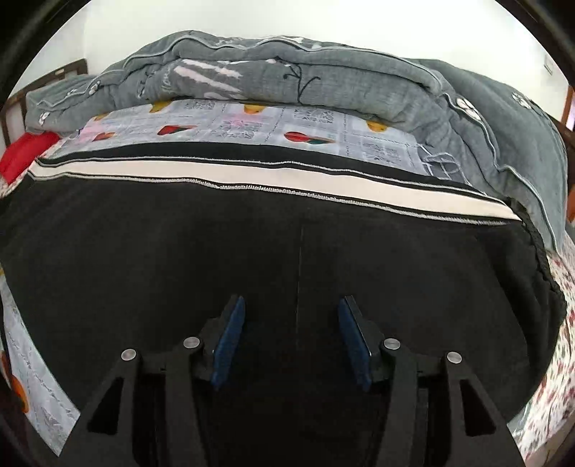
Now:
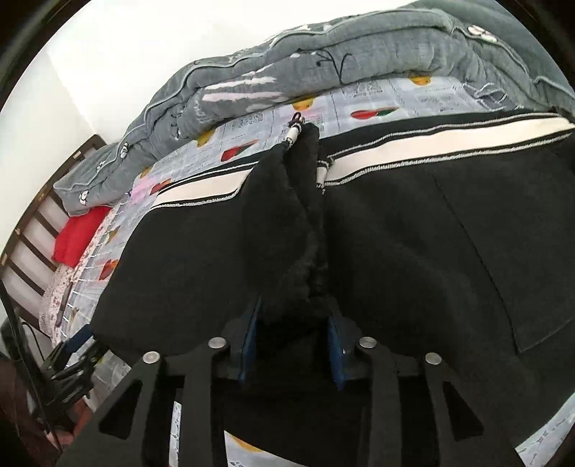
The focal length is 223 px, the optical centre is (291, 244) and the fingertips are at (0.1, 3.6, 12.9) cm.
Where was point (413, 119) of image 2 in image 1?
[336, 157]
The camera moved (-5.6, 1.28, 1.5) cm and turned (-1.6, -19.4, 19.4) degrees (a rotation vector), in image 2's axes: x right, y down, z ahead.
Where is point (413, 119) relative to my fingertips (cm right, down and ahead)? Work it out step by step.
Same point in image 1: (336, 157)
Lens distortion: too large to triangulate
Estimated depth: about 18.0 cm
Right of the camera: about 12.8 cm
Down from the camera: about -13.1 cm
From the fingertips = (right, down, depth) - fingertips = (12.8, -13.1, 18.0) - (0.1, 3.6, 12.9) = (12.7, -16.7, 5.1) cm
If I closed now, would that point be between the fingertips? no
